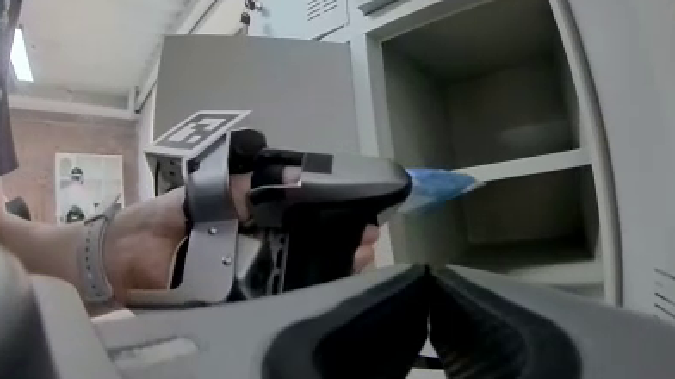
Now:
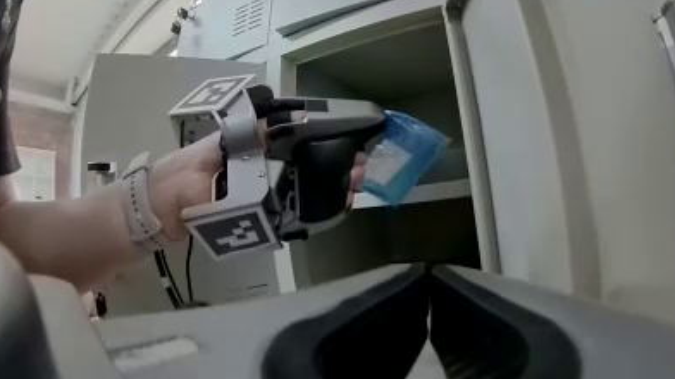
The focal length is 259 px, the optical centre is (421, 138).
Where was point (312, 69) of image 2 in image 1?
[394, 48]
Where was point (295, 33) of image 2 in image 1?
[377, 10]
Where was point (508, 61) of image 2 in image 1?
[648, 14]
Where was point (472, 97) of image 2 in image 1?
[583, 61]
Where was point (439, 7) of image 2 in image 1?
out of view
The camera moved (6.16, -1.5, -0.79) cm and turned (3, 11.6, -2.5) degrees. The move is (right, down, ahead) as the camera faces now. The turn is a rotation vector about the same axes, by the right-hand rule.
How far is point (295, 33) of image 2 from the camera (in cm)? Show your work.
Match in image 1: (377, 10)
Lens distortion: too large to triangulate
Estimated depth ~ 34.8 cm
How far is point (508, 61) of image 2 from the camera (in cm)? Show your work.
Match in image 1: (648, 14)
Lens distortion: too large to triangulate
Estimated depth ~ 16.3 cm
